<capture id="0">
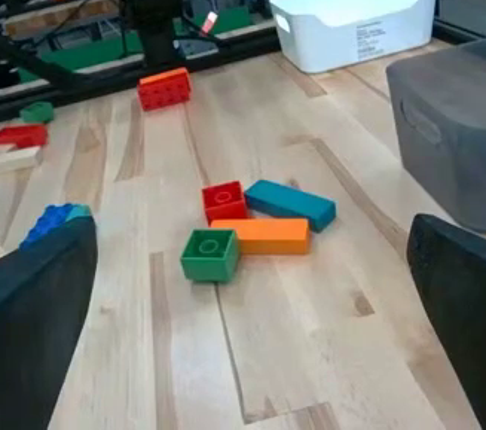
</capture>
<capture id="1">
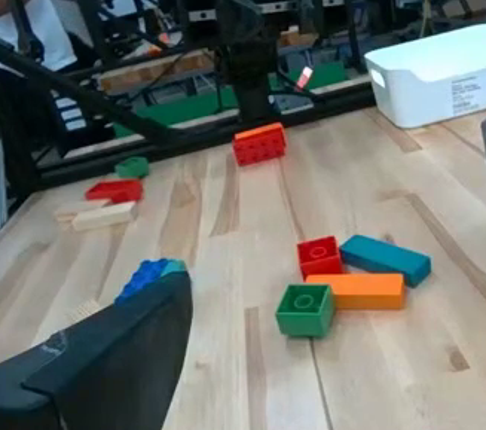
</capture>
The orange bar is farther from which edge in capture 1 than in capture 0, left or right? Left.
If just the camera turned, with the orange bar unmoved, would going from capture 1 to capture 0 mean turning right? Yes.
